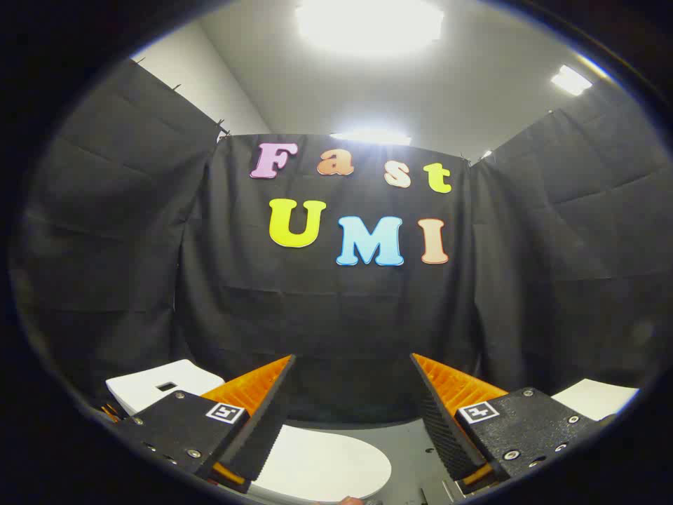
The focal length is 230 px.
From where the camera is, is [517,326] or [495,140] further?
[495,140]

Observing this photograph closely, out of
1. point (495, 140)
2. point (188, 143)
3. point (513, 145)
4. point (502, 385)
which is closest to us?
point (502, 385)

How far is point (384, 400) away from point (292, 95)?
12.050ft

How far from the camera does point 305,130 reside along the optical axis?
310.4cm

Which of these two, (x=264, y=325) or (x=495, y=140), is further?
(x=495, y=140)

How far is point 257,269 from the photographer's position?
45.99 inches

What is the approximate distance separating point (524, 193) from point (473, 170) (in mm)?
607

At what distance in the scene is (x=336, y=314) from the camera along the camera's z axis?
1.11m

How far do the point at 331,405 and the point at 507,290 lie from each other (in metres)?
1.14

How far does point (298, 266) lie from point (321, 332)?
1.336 feet

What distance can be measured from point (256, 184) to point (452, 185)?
1.28m

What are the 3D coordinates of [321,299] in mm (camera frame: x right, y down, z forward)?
(-79, 268, 1137)

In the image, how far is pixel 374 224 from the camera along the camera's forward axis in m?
1.26

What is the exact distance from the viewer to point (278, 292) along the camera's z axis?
1.14 meters

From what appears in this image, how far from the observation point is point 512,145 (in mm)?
946

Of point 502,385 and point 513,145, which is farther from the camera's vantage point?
point 513,145

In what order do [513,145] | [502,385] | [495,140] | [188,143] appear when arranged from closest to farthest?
[502,385]
[513,145]
[188,143]
[495,140]

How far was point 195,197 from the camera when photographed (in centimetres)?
124.2

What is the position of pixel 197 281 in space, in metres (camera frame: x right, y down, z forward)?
(-0.776, 0.173, 1.101)

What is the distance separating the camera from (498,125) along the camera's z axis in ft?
6.61

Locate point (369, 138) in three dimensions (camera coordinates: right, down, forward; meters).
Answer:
(0.221, -0.984, 1.518)

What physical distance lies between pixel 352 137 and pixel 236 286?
4.583 ft

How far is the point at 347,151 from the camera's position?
4.699 ft
